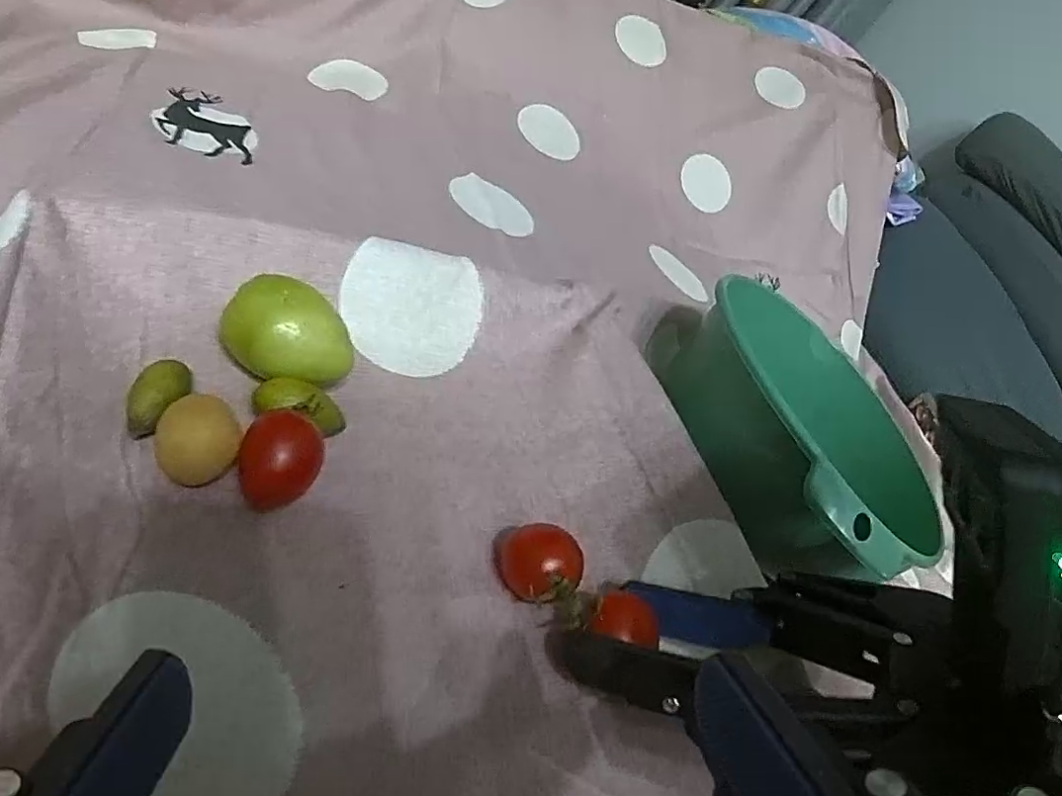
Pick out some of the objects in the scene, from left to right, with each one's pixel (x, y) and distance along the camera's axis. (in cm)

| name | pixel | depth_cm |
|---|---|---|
| green round fruit | [161, 383] | 17.0 |
| yellow round fruit | [198, 437] | 16.3 |
| green round fruit | [274, 325] | 19.2 |
| green plastic basket | [817, 474] | 21.8 |

